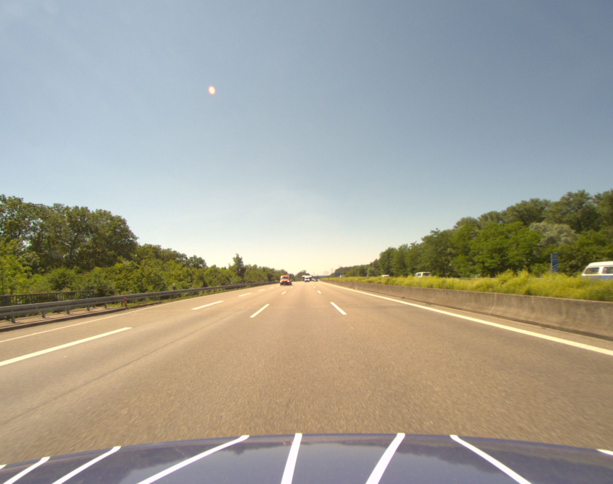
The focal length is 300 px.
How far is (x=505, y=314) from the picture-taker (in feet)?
33.6

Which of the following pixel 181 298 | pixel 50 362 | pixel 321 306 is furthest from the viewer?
pixel 181 298

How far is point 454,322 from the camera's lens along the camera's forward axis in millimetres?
10175

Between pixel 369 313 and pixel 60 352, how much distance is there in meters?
10.5

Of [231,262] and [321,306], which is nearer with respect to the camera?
[321,306]

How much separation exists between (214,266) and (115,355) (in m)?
47.0

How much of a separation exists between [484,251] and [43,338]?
57796mm

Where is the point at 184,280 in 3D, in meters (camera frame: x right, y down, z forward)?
(-14.30, 4.57, 34.59)

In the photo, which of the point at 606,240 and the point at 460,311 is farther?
the point at 606,240

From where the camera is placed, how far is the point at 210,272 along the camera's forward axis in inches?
2015

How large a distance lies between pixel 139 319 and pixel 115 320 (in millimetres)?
1040

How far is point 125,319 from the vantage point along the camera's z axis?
42.3ft

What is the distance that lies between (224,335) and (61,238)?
182 feet

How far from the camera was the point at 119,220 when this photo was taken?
64.5 m

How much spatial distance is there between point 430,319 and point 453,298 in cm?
399

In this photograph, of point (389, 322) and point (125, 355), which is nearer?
point (125, 355)

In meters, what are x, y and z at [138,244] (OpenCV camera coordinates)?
(-43.64, 0.96, 77.56)

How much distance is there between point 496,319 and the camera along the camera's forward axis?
10523 millimetres

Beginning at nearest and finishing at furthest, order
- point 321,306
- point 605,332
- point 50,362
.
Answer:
point 50,362, point 605,332, point 321,306

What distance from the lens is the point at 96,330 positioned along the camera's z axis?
404 inches

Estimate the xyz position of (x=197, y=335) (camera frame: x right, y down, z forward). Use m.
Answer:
(-3.30, 2.84, 8.77)

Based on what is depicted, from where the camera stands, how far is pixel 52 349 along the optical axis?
7223mm

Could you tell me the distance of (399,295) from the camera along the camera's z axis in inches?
848
